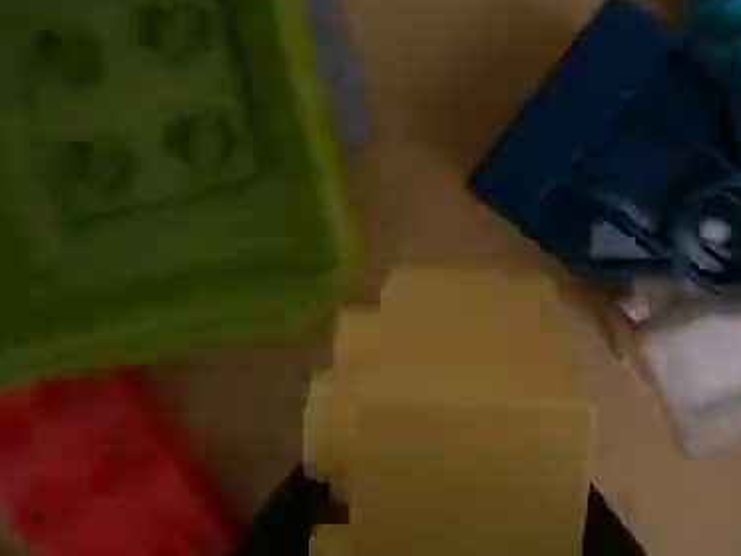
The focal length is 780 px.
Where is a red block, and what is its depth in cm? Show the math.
Location: (100, 489)
Edge pixels: (16, 529), (167, 429)
Size in the image = √((167 − 16)² + (529 − 429)²) = 181 px
Real size ≈ 3.4 cm
Distance = focal length × real size / size in the image = 780 × 3.4 / 181 = 14.7 cm
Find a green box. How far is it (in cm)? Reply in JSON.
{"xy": [50, 100], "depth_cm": 12.0}
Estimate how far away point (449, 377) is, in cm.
6.4
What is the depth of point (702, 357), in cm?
10.7
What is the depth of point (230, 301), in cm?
11.0
